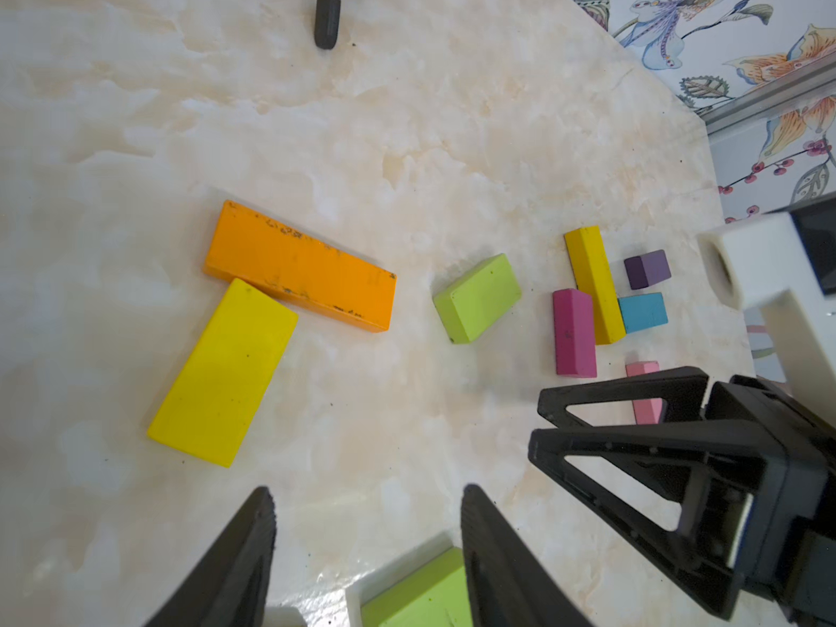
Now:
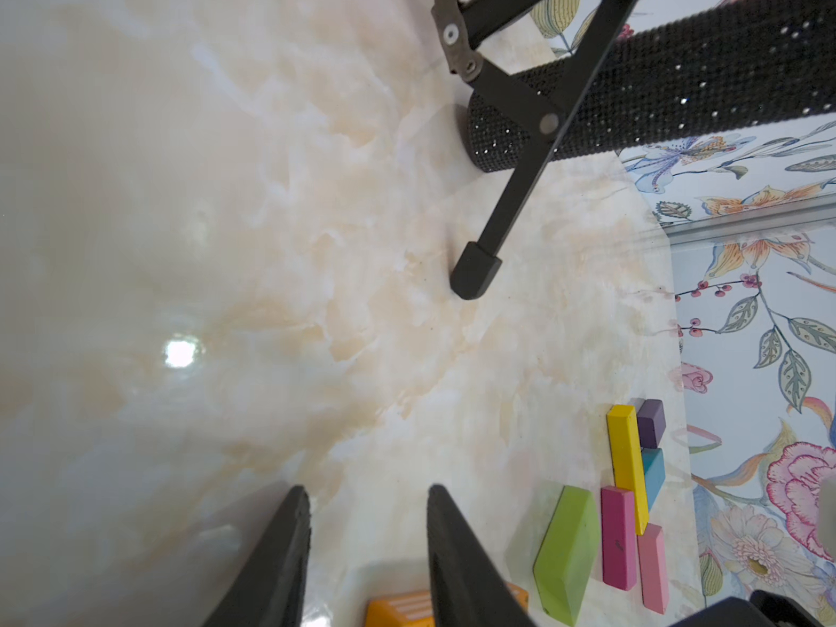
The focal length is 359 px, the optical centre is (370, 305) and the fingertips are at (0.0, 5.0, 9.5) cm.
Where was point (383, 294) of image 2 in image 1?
[236, 24]
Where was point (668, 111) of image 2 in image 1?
out of view
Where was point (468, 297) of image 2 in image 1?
[327, 47]
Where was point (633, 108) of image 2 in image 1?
out of view
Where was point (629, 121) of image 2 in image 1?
out of view
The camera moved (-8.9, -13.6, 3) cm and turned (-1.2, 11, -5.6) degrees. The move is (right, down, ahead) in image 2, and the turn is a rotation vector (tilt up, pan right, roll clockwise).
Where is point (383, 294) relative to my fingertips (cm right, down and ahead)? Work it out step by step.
Same point in image 1: (236, 24)
Lens distortion: small
With the camera's turn undone = (236, 24) rotated by (1.2, -11, 5.6) degrees = (180, -31)
Parallax in y = -31 - 294 = -325 px
Pixels from centre = -31 - 305 = -336 px
Depth = (focal length * move down - pixels from centre * move ahead) / parallax = (359 * (-13.6) - (-336) * 3) / (-325) = (-4882.4 - (-1008)) / (-325) = -3874.4 / (-325) = 11.9 cm
Right of the camera = (x - centre x) * depth / focal length = (383 - 370) * 11.9 / 359 = 0.4 cm
Down from the camera = (y - centre y) * depth / focal length = (294 - 305) * 11.9 / 359 = -0.4 cm
Offset = (right, down, depth) - fingertips = (0.4, -0.4, 11.9) - (0.0, 5.0, 9.5) = (0.4, -5.4, 2.4) cm
If I closed now, would that point be between the fingertips? no
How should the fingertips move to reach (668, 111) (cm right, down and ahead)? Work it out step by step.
Same point in image 1: out of view, so can't triangulate
Depth by eye ~ 13.0 cm
Right of the camera ~ 10.8 cm
Down from the camera ~ -6.6 cm
Offset = (right, down, depth) - fingertips = (10.8, -6.6, 13.0) - (0.0, 5.0, 9.5) = (10.8, -11.6, 3.5) cm
If I closed now, would that point be between the fingertips? no
